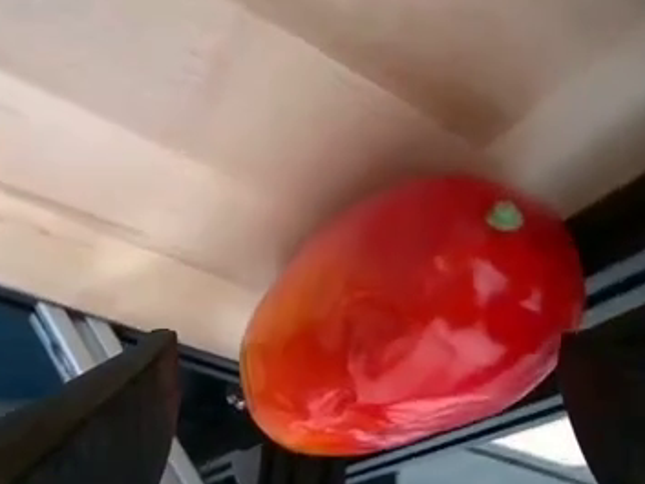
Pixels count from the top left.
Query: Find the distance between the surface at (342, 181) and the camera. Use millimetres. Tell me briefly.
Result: I'd say 154 mm.
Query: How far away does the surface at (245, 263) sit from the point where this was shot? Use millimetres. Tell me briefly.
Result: It's roughly 188 mm from the lens.
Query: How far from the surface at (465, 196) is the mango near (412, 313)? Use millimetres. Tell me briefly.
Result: They're about 28 mm apart.
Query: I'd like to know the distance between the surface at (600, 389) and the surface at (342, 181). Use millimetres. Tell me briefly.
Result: 82 mm or so.
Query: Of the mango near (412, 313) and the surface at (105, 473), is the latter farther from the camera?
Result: Nope.
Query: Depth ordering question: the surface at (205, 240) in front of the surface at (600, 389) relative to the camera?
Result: Nope.
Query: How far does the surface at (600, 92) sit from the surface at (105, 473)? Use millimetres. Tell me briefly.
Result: It comes to 119 mm.
